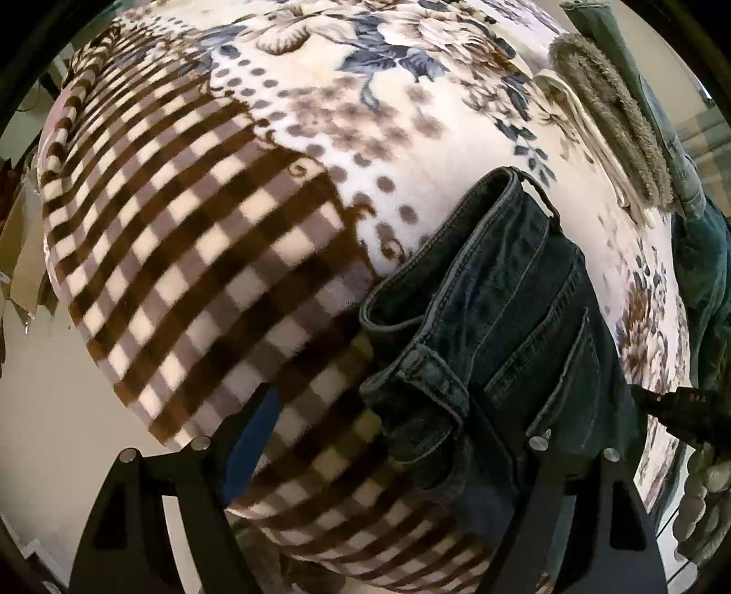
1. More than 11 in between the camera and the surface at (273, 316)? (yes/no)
no
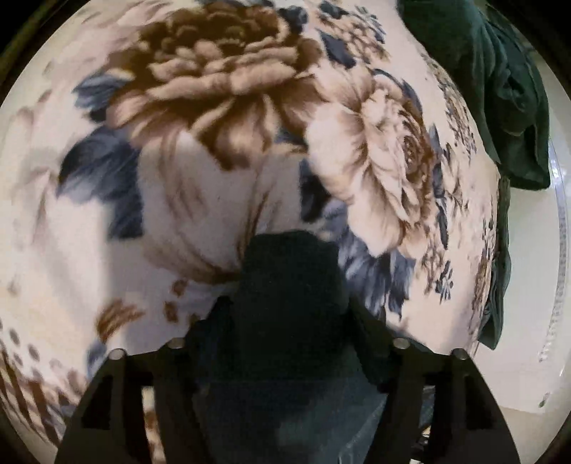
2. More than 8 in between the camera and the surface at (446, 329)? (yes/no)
yes
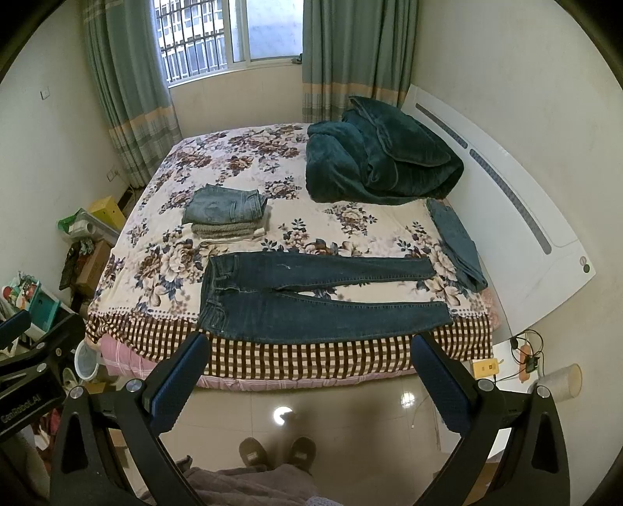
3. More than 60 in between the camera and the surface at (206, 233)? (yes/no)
no
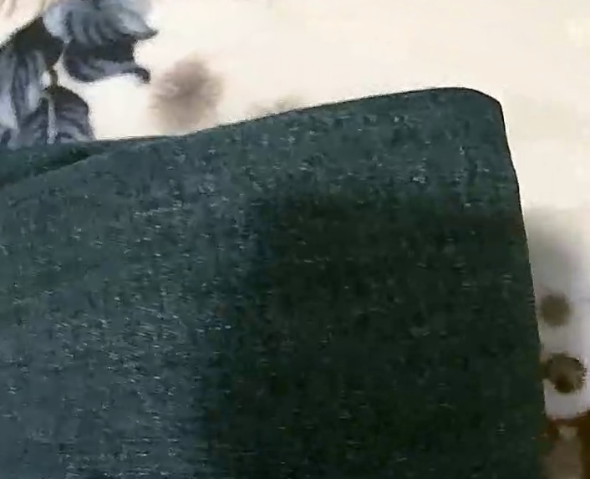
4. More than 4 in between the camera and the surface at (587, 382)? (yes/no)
yes
